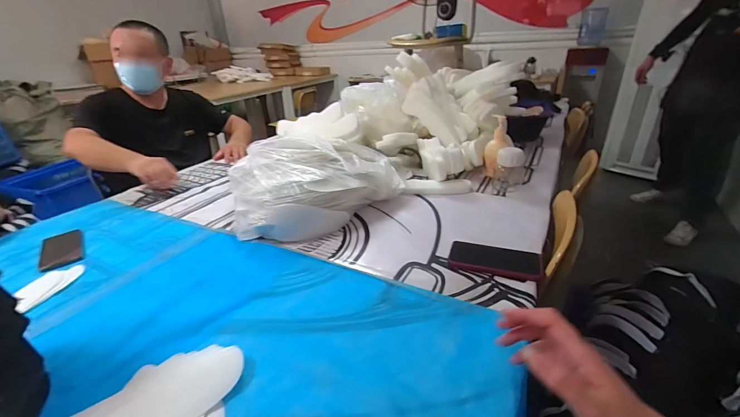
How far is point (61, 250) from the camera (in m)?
0.794
